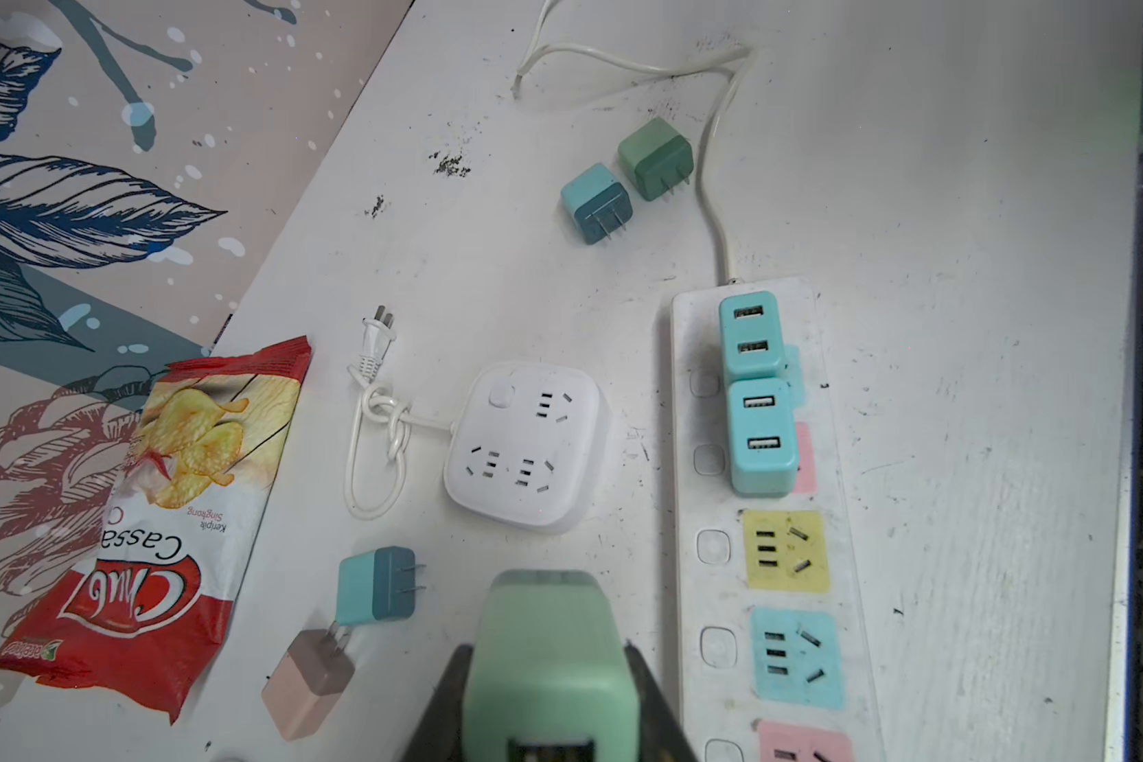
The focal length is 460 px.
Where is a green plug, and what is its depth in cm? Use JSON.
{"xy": [655, 152], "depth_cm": 34.2}
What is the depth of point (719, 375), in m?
0.259
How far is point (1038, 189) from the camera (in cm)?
26.1
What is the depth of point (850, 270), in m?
0.284
